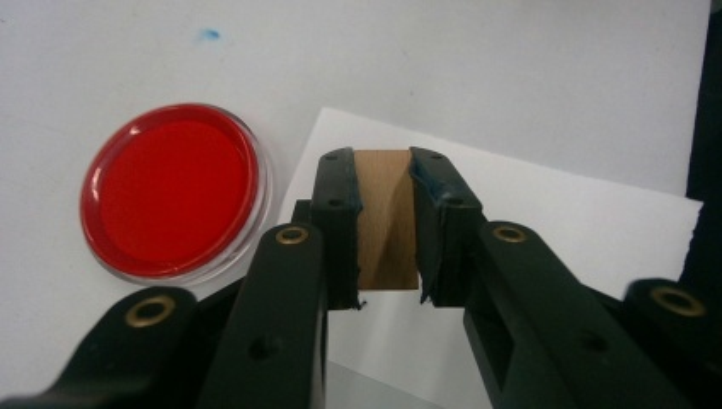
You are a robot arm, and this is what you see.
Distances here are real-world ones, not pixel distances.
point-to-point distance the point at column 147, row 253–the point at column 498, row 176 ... 14 centimeters.
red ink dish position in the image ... column 169, row 193
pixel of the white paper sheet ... column 544, row 212
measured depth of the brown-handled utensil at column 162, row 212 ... Not in view.
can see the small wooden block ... Yep.
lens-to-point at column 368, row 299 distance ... 14 centimeters.
